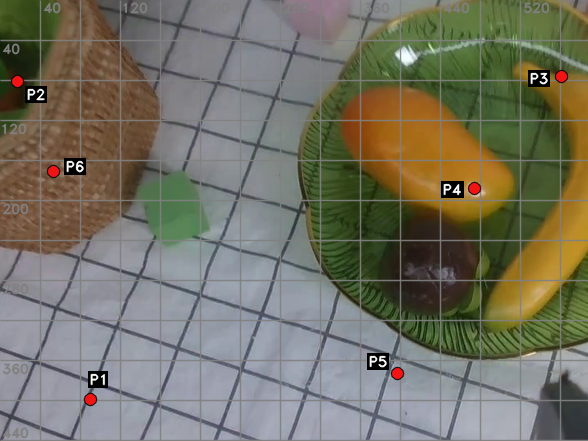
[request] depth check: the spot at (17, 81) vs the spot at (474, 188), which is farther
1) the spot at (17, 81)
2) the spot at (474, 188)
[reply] 1)
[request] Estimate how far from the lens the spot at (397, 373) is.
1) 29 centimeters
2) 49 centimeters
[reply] 2)
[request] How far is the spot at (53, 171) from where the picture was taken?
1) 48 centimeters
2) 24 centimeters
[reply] 1)
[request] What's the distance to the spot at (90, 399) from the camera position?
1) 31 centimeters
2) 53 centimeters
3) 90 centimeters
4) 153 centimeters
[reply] 2)
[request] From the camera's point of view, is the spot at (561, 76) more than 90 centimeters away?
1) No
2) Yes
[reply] 1)
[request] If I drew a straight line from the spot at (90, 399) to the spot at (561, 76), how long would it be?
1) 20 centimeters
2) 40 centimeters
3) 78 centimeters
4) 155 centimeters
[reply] 2)
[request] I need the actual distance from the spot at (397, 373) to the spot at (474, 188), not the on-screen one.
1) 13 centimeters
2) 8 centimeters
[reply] 1)
